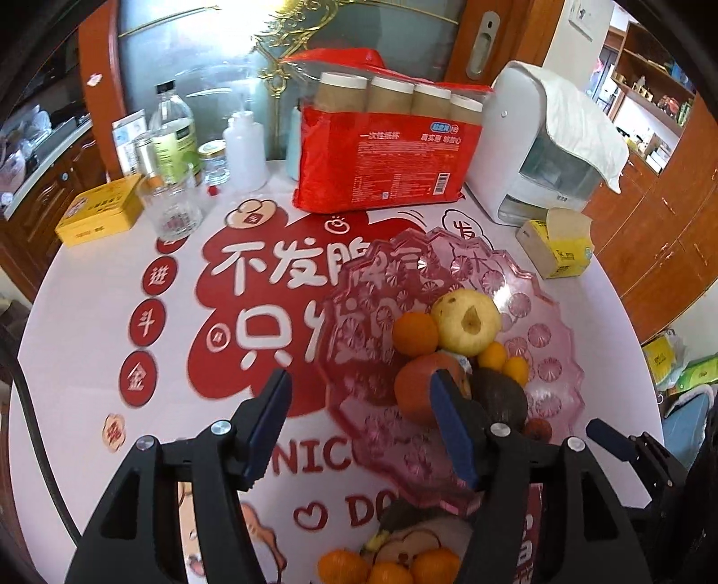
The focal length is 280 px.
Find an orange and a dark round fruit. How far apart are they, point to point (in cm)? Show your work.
Orange: at (415, 335), depth ~ 24.0 cm
Dark round fruit: at (497, 392), depth ~ 20.4 cm
Difference in the image plane ~ 8.2 cm
Depth difference = 24.0 - 20.4 = 3.6 cm
Straight-line distance = sqrt(difference in the image plane**2 + depth difference**2) = sqrt(8.2**2 + 3.6**2) = 9.0 cm
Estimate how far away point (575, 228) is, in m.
0.359
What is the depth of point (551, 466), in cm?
5.8
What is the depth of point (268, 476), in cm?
19.5
